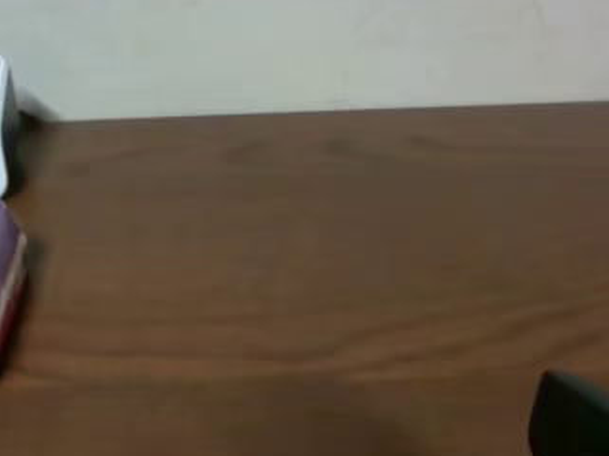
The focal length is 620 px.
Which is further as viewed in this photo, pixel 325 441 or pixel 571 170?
pixel 571 170

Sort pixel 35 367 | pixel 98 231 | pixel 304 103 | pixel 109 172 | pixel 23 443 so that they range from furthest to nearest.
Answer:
1. pixel 304 103
2. pixel 109 172
3. pixel 98 231
4. pixel 35 367
5. pixel 23 443

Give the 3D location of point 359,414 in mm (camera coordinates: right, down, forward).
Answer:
(25, 89, 304)

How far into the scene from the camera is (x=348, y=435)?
29.3 centimetres

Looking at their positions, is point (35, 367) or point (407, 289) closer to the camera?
point (35, 367)

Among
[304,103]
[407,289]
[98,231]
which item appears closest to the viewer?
[407,289]

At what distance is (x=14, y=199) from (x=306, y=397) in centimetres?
29.5

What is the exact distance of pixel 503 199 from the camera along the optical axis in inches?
19.01

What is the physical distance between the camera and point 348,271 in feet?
1.309

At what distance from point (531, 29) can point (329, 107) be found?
197mm

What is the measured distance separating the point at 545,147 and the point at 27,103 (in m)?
0.476

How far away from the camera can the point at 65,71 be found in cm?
56.6

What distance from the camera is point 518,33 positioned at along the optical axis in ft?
1.995

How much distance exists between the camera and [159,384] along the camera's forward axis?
313 millimetres

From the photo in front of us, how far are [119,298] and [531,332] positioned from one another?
0.770 feet

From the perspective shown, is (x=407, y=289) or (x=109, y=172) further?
(x=109, y=172)

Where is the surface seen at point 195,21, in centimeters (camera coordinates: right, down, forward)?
(-10.1, -19.0, 55.8)

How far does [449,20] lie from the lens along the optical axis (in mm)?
591

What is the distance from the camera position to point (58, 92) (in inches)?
22.66

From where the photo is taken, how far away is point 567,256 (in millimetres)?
424

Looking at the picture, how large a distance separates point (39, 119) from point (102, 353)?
0.351m

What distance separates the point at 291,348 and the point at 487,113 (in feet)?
1.232

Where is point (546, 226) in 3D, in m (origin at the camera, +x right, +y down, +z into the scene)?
(0.162, -0.002, 0.452)
